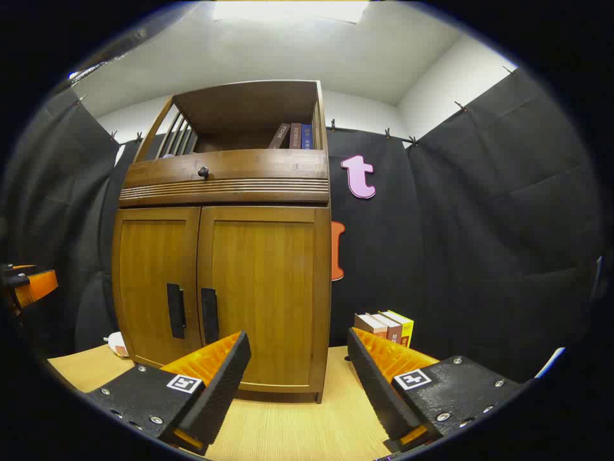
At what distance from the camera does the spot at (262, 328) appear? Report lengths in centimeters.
Approx. 38.8cm.

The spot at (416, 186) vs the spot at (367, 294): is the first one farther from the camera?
Yes.

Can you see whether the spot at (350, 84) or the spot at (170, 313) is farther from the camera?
The spot at (350, 84).

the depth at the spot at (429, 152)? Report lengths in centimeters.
Approx. 109.6cm.

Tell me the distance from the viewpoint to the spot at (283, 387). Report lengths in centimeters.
Approx. 36.4cm.

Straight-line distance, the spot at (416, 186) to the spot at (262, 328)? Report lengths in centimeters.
Approx. 128.3cm.

